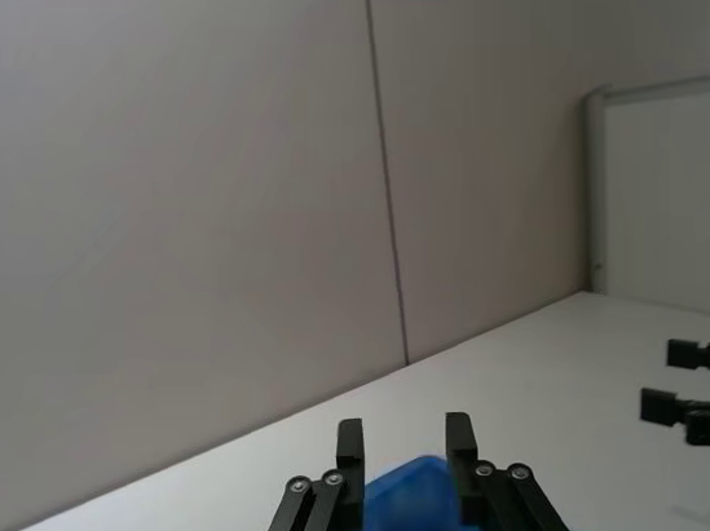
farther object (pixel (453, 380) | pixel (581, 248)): pixel (581, 248)
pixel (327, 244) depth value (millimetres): 597
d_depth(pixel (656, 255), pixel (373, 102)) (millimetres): 201
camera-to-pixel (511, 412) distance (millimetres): 547
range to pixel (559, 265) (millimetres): 884
